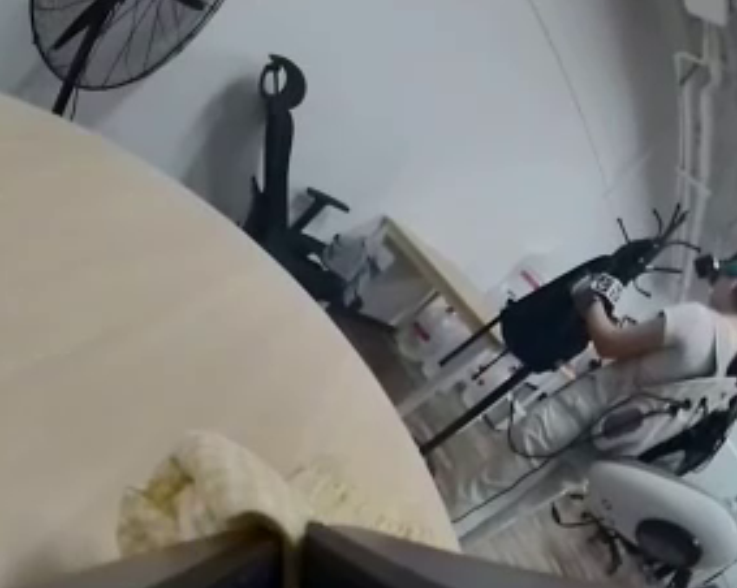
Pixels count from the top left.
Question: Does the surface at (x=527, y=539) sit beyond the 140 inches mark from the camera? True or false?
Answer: False.

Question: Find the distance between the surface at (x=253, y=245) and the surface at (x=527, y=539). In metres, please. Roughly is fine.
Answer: About 3.12 metres.

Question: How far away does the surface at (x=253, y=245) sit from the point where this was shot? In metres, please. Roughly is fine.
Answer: About 0.57 metres.

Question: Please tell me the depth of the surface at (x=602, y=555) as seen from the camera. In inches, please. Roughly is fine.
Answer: About 137 inches.

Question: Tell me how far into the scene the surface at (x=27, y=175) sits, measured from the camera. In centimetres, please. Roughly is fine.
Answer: About 30 centimetres.

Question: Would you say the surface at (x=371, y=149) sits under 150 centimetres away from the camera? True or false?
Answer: False.

